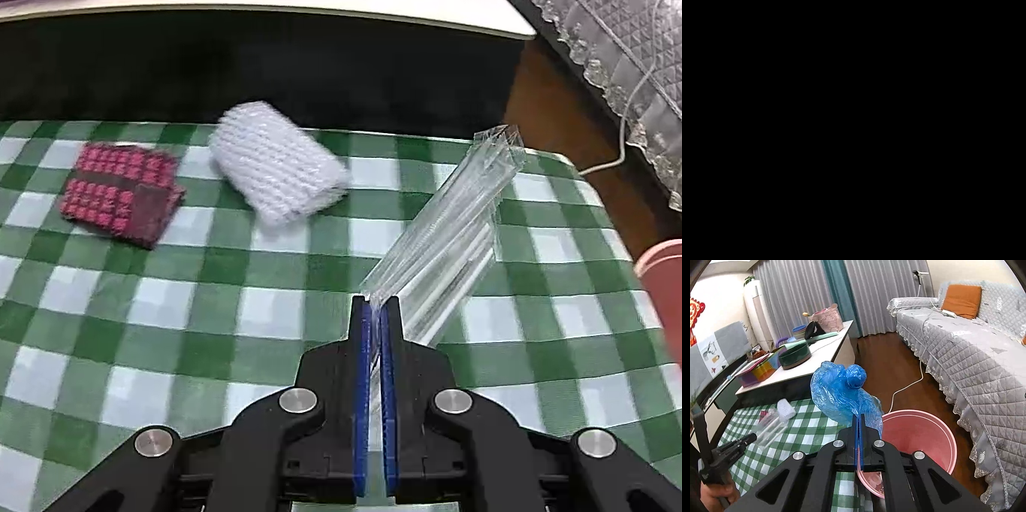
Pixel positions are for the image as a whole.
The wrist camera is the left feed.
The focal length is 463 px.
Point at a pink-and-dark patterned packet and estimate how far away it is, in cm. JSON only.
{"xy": [121, 193], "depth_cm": 24.4}
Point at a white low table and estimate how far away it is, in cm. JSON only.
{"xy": [227, 5], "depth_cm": 28.1}
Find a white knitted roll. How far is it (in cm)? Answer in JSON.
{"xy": [279, 163], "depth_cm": 26.9}
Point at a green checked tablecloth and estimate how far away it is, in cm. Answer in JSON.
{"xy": [1, 344], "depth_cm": 17.8}
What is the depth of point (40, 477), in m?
0.14
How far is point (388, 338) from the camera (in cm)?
10.4
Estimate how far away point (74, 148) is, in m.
0.30
